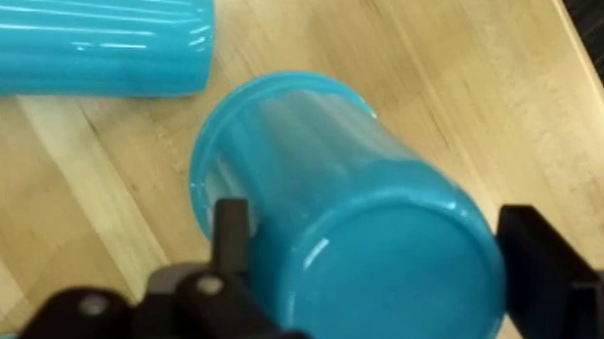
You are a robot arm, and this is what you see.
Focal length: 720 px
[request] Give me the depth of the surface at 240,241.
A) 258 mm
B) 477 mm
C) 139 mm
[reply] C) 139 mm
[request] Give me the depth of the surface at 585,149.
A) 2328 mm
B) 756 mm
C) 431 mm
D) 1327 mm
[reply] C) 431 mm
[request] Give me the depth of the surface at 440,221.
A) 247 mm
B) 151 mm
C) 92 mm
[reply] B) 151 mm
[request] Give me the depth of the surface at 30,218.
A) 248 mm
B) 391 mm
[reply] B) 391 mm
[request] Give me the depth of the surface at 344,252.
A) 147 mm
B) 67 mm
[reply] A) 147 mm
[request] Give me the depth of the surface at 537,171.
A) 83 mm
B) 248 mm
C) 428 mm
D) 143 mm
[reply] C) 428 mm
